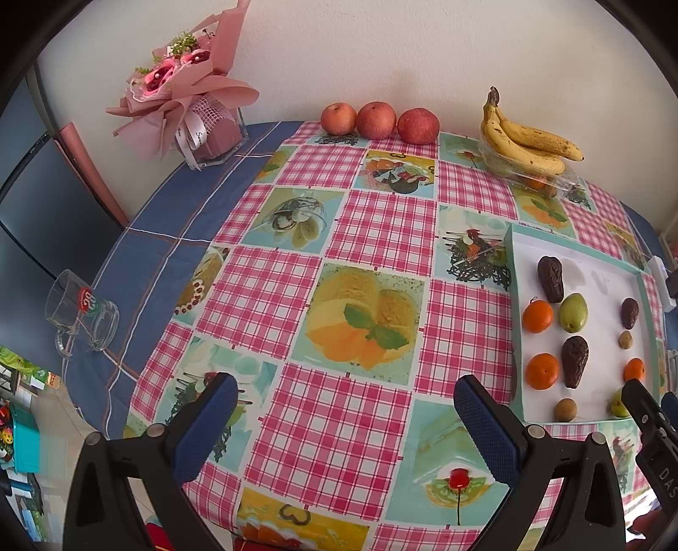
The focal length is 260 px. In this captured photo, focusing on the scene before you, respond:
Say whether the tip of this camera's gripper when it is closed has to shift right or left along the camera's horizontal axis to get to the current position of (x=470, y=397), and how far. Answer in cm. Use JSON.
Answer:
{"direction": "right", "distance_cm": 4.9}

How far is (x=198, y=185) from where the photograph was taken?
41.1 centimetres

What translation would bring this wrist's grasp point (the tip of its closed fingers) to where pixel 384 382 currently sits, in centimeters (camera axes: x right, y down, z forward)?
(3.8, 4.1, 9.4)

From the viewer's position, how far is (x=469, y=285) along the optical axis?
10.39 inches

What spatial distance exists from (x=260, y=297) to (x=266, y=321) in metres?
0.031

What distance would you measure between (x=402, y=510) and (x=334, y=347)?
16.6 centimetres

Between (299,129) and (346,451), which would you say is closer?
(346,451)

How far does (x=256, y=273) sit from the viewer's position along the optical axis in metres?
0.295

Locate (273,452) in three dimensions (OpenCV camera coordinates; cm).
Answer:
(-6.2, 13.7, 19.7)

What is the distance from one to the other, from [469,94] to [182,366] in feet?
2.095

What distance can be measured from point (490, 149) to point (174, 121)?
517 mm

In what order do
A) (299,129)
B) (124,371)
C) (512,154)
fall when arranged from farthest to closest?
(299,129) > (512,154) > (124,371)

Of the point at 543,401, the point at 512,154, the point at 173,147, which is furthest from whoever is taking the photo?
the point at 173,147

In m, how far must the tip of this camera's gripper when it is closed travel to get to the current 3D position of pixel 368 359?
0.111

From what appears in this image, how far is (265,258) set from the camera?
304 millimetres

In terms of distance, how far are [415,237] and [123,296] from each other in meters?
0.441

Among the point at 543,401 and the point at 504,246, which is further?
the point at 504,246

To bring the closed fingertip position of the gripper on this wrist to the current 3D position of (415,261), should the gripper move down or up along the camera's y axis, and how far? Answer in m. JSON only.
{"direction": "up", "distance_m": 0.076}

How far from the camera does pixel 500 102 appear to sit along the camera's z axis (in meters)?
0.327

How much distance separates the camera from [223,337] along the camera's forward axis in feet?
0.849

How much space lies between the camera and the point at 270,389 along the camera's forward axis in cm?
22.9

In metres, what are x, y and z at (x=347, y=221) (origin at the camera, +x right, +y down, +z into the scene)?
(0.005, -0.098, 0.321)

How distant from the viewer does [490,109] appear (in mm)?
285

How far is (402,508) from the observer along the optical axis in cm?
16.3

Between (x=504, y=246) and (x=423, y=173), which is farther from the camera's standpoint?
(x=423, y=173)

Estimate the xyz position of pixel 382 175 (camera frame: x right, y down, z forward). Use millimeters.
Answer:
(59, -183, 355)

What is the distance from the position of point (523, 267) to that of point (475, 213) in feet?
0.320
